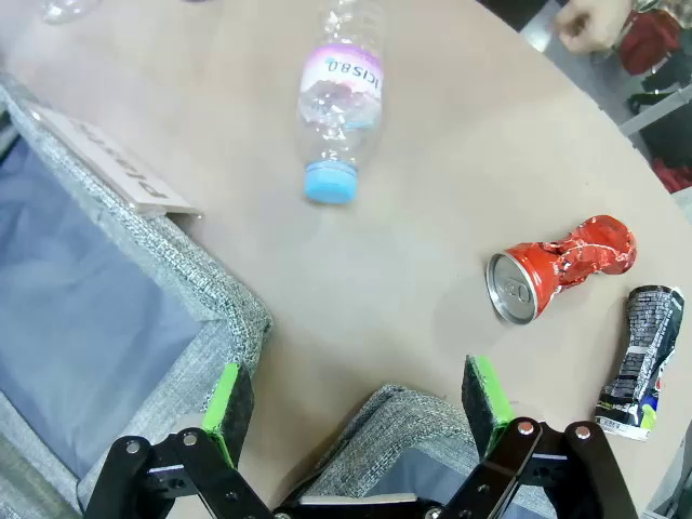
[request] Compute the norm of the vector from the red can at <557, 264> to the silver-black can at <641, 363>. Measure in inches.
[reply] about 5.2 inches
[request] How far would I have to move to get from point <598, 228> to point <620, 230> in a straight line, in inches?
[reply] about 0.7 inches
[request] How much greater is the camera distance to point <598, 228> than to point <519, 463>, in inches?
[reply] about 6.8 inches
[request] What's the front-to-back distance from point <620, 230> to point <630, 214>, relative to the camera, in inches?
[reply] about 2.4 inches
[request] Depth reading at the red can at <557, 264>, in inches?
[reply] about 8.9 inches
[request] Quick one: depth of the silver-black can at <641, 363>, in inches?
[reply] about 9.6 inches
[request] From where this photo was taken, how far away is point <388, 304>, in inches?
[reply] about 10.2 inches
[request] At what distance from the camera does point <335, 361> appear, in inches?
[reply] about 9.8 inches
